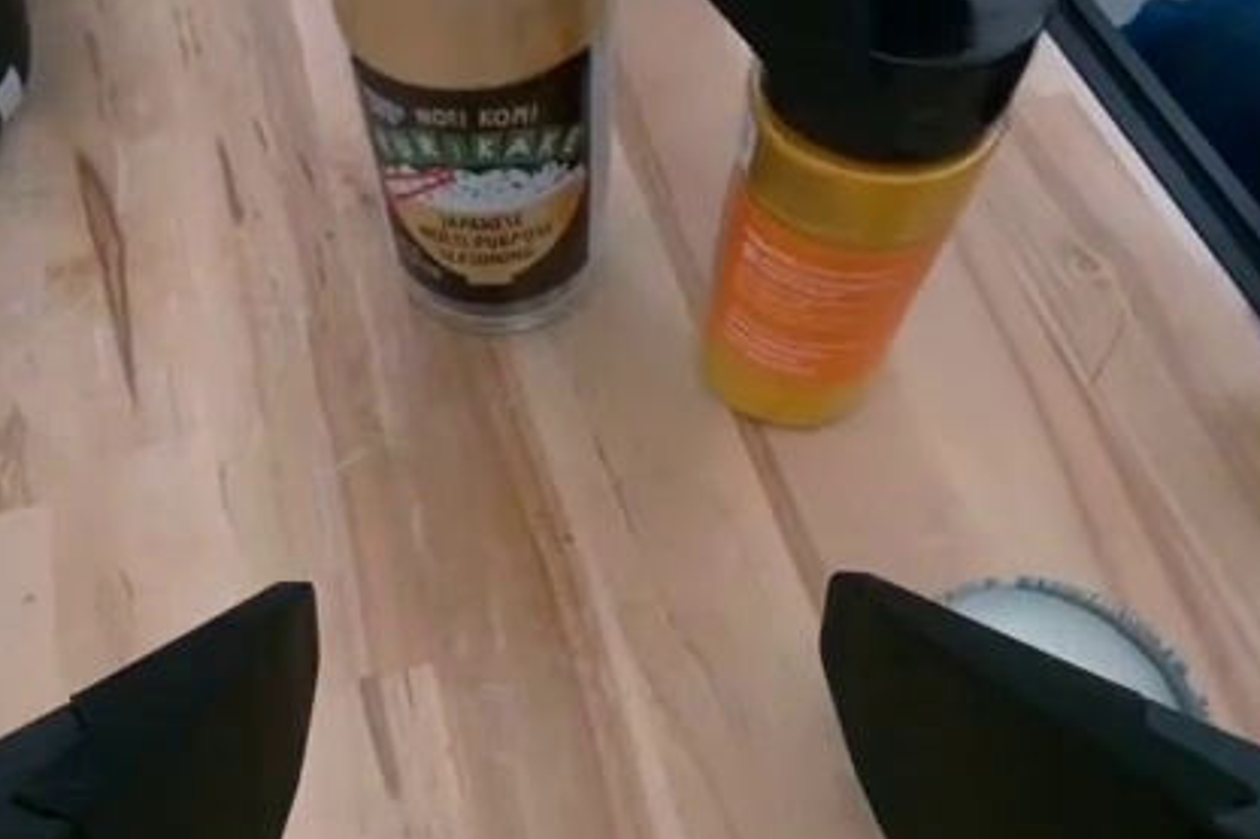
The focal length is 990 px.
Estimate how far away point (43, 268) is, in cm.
29.1
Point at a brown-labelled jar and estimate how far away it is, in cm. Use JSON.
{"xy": [467, 116], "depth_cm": 19.8}
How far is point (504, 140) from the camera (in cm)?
20.5
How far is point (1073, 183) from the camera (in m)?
0.279
